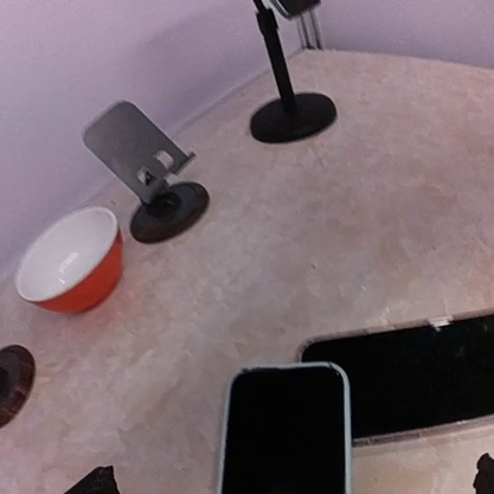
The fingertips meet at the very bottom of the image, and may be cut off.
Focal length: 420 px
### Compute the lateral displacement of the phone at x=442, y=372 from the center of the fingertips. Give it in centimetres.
The sideways correction needed to align the end effector with the phone at x=442, y=372 is 9.1 centimetres to the right.

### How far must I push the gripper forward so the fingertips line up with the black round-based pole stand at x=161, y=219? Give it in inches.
The axial distance from the jaws to the black round-based pole stand at x=161, y=219 is 13.5 inches.

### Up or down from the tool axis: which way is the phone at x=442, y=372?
In the gripper's own frame, pointing straight at the phone at x=442, y=372 requires the gripper to move down.

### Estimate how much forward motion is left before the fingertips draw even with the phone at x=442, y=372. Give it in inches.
The phone at x=442, y=372 lies ahead of the gripper tips, along the gripper axis, by 5.2 inches.

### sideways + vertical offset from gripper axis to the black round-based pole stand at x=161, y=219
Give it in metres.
To line the gripper up with the black round-based pole stand at x=161, y=219 in its own frame, it should move 0.135 metres to the left and 0.036 metres down.

